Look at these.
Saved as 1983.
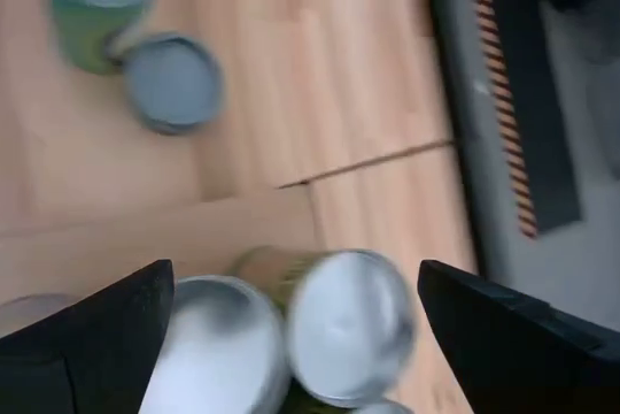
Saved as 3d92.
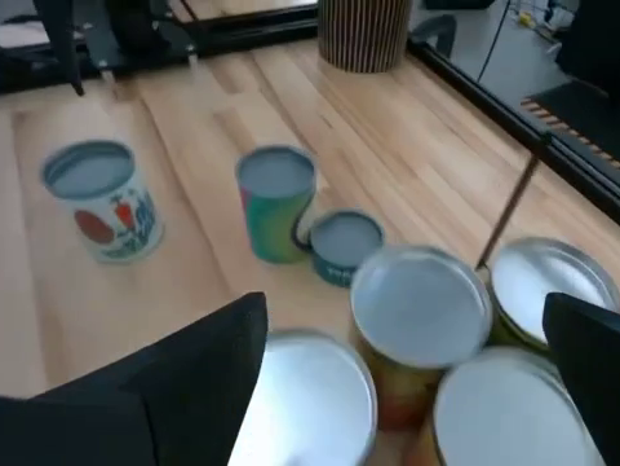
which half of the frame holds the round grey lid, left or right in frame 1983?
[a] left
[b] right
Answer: [a] left
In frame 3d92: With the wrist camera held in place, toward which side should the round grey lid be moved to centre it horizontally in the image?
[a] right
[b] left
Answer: [b] left
